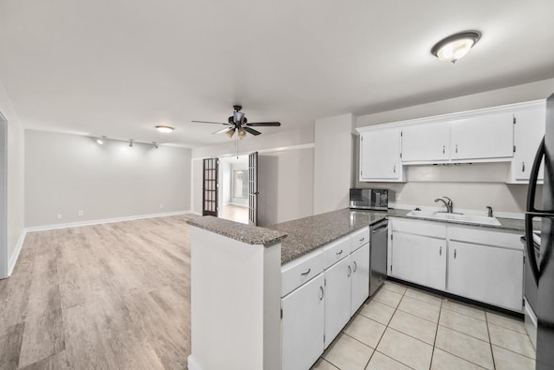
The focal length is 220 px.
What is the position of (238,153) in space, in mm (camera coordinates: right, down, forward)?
(-1081, -932, 6246)

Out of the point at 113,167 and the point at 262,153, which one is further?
the point at 113,167

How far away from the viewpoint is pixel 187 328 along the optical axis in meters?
2.03

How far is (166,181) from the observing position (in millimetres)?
7484

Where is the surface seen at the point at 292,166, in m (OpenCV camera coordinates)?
(0.37, -0.42, 4.74)

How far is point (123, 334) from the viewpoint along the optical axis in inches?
76.8

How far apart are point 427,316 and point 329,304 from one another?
1.28 meters

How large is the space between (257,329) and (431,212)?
9.43ft

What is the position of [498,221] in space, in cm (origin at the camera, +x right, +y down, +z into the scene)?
(245, 40, 228)

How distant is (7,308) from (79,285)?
56cm

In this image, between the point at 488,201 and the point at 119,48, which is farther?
the point at 488,201

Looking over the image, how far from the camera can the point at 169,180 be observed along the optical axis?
24.7 feet

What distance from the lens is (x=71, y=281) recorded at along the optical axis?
2936 mm

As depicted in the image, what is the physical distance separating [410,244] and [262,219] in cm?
347

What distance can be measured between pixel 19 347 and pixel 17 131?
4.16 metres

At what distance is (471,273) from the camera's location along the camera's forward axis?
2.19 meters

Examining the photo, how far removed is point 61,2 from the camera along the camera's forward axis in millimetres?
1407

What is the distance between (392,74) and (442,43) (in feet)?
1.85

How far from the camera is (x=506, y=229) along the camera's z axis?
200 cm

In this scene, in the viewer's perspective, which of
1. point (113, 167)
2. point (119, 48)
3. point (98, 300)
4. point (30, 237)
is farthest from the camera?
point (113, 167)

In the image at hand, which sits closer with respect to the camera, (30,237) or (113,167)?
(30,237)

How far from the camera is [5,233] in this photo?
9.84 feet

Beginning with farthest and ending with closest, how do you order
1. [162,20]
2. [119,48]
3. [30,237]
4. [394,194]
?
1. [30,237]
2. [394,194]
3. [119,48]
4. [162,20]
